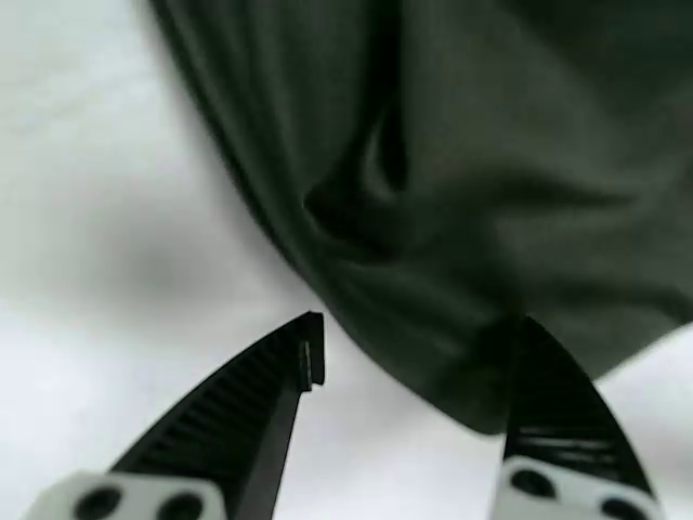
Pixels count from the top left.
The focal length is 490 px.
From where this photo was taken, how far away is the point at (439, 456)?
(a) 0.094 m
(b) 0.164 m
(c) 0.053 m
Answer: b
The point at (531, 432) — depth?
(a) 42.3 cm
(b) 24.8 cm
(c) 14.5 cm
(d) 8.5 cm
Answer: d
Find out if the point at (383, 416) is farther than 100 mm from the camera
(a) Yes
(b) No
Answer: a
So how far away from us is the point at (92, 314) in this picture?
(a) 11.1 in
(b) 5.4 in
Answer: b
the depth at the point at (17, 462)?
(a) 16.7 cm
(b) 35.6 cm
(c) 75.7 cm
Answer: a
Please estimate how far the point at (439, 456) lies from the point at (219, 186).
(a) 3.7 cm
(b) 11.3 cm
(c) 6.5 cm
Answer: b
